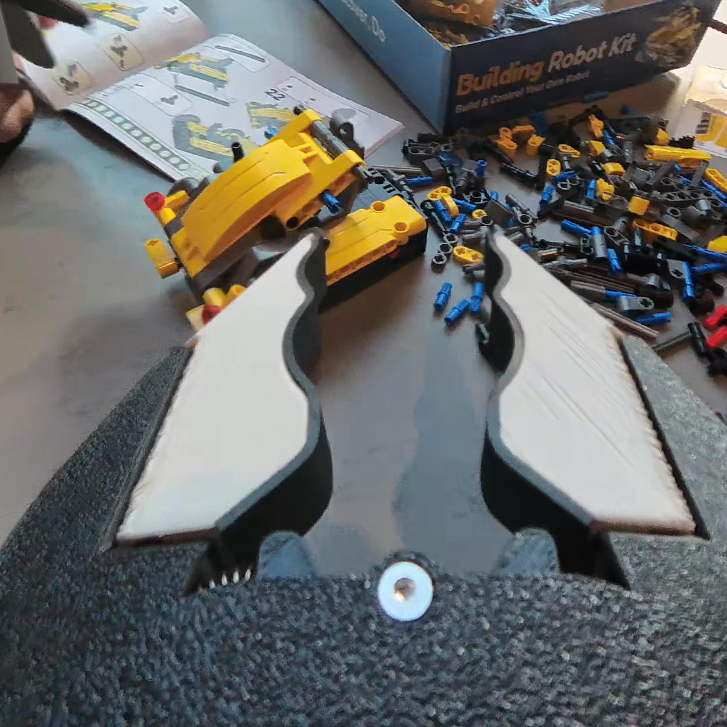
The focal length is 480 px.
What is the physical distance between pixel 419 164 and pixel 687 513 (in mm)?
252

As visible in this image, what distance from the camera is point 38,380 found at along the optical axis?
0.209 m

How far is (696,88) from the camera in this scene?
1.011 ft

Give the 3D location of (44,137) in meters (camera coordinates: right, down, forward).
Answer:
(-0.193, -0.141, 0.293)

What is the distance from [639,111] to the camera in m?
0.296

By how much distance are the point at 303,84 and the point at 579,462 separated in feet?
1.081

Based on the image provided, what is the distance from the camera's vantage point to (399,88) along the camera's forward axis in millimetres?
315

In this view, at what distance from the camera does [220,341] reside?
9.7cm

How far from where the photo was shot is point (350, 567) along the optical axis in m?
0.170

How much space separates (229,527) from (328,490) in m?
0.019

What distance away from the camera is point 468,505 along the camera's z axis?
17.7 cm

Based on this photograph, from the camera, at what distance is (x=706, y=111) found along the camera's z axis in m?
0.294

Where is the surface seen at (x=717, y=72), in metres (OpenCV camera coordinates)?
(0.283, -0.231, 0.319)

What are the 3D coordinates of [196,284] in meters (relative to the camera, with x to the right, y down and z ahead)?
(-0.063, -0.032, 0.187)

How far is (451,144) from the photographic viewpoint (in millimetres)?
273
